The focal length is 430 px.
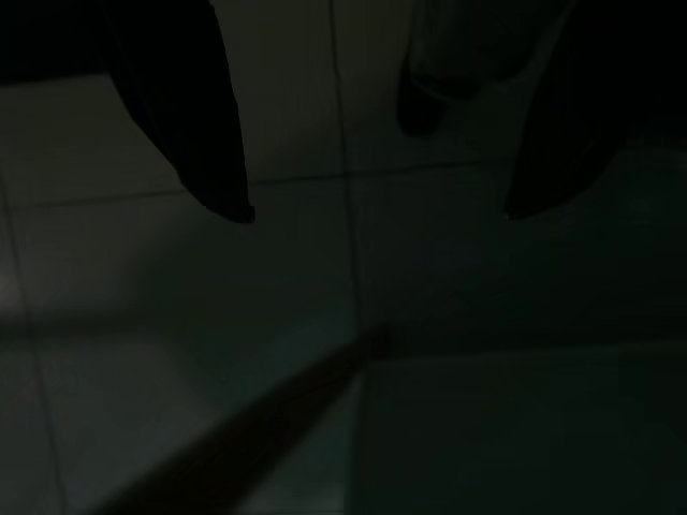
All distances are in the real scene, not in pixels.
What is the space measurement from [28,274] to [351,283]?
0.597 metres

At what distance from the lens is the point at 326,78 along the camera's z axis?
617mm

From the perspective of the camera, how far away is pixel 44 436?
783 millimetres

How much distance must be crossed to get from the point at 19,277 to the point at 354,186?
637mm

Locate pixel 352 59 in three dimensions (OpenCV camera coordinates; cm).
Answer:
(1.2, -29.6, 60.9)

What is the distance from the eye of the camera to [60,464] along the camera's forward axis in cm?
78.3

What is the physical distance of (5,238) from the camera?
765mm

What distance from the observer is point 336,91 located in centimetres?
61.9

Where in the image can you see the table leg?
(269,430)

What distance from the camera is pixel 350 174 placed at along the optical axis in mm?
637

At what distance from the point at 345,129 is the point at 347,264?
201mm

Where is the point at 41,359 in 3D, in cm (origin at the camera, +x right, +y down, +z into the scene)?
(-55.7, 17.5, 77.5)

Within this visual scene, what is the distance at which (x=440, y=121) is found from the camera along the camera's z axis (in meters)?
0.615

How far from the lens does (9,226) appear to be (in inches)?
30.05

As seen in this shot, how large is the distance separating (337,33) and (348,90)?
80 mm
